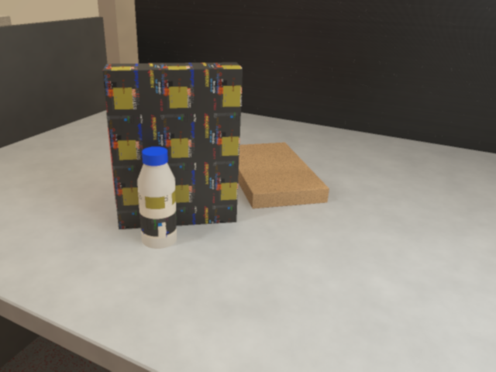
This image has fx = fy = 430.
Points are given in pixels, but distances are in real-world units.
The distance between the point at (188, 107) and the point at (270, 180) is 20.9 cm.
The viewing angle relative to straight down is 64°.
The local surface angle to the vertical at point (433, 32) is 0°.
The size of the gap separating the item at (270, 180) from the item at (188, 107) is 3.0 cm.
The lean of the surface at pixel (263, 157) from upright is 90°.
